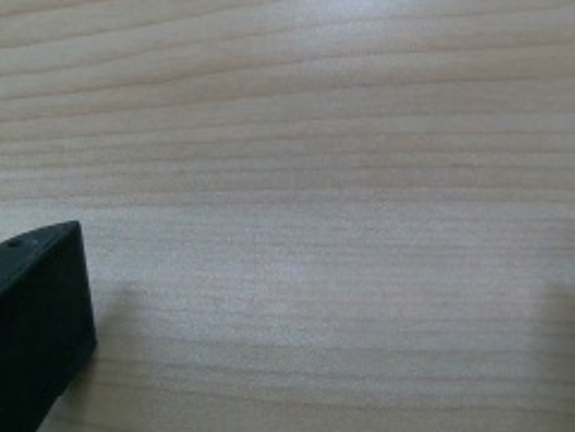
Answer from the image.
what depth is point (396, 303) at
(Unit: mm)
approx. 100 mm

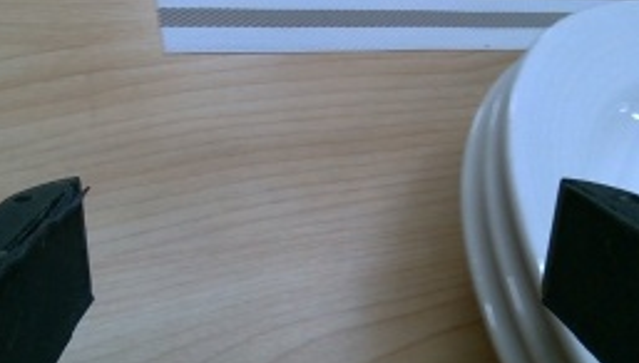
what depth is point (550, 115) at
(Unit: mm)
approx. 152 mm

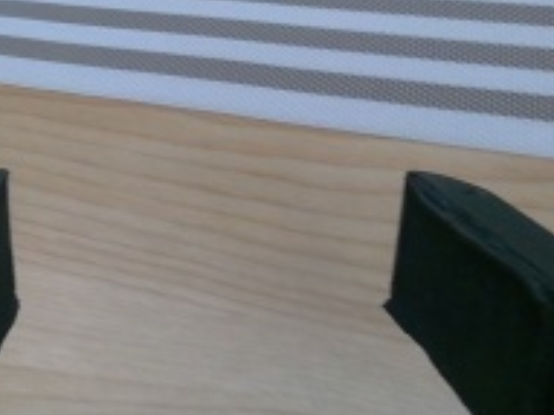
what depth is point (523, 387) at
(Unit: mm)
approx. 79 mm

